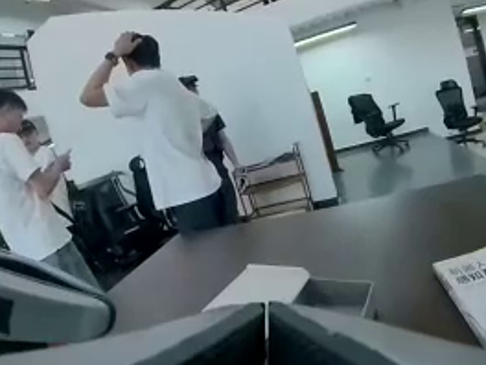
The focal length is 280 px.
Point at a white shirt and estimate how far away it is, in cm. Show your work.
Position in the image: (170, 115)
Edge pixels: (141, 71), (202, 197)
Size in pixels = √((202 - 141)² + (197 - 71)²) = 140 px
True size ≈ 64.7 cm
Distance = focal length · true size / size in pixels = 280 · 64.7 / 140 = 129.4 cm
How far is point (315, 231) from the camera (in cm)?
81.2
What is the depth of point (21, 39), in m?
3.565
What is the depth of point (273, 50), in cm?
266.6
